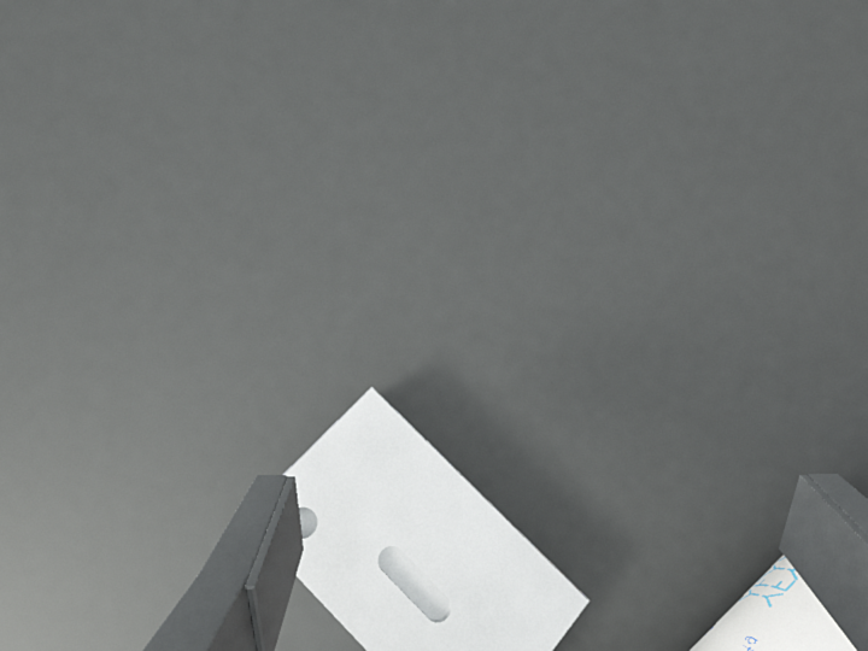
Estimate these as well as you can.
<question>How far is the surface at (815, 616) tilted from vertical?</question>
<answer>34°</answer>
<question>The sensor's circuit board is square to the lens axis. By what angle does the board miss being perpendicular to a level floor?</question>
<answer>72°</answer>
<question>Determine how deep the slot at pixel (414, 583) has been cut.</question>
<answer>0.4 cm</answer>
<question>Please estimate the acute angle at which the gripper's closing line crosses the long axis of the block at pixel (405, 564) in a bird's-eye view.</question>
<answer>44°</answer>
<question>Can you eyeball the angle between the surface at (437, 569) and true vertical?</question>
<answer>90°</answer>
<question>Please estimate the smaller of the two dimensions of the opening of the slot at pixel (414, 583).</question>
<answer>0.8 cm</answer>
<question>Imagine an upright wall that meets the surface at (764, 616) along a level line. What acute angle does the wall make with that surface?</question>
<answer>13°</answer>
